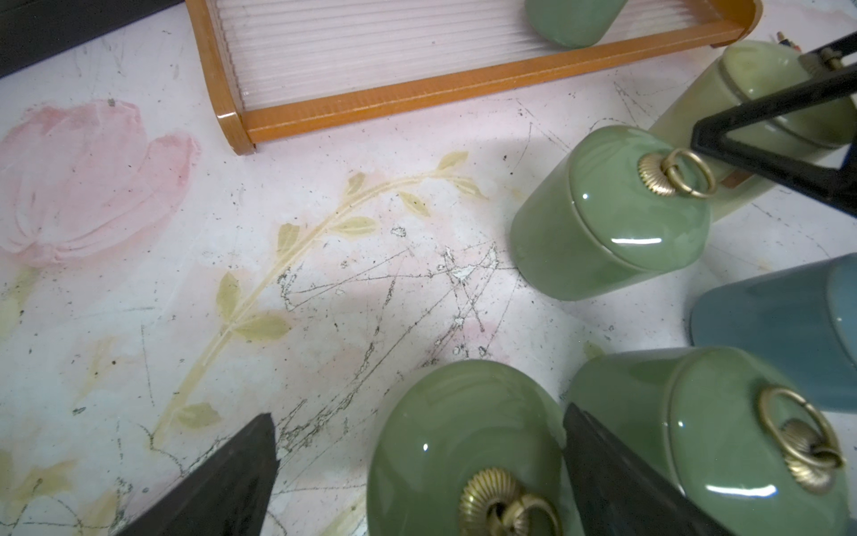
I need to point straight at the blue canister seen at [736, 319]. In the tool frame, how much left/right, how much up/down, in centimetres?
right by 19.4 cm, down by 2.6 cm
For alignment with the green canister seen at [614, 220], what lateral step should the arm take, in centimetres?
right by 8.6 cm
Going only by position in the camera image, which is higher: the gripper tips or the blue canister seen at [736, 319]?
the blue canister seen at [736, 319]
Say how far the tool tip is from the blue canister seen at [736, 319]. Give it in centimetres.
about 21.5 cm
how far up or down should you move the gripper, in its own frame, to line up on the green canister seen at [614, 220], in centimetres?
up by 4.2 cm
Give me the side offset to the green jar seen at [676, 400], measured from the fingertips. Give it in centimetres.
right by 9.5 cm
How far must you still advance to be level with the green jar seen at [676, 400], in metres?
about 0.016 m
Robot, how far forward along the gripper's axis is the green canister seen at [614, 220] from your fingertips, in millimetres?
about 65 mm
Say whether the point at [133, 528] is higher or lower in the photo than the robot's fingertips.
lower
